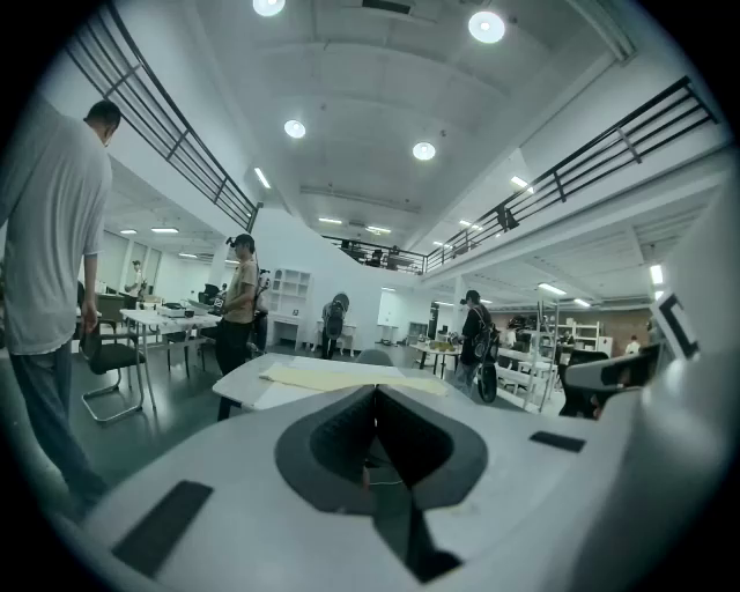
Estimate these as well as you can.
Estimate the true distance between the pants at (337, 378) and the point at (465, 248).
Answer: 5.00 m
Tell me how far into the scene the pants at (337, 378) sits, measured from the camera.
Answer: 0.88 m
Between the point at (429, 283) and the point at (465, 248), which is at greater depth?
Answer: The point at (429, 283)
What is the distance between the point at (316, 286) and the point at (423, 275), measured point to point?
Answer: 3.89 m
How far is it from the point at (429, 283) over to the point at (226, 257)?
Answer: 6.10 m
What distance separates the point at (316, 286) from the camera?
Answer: 4.51 m
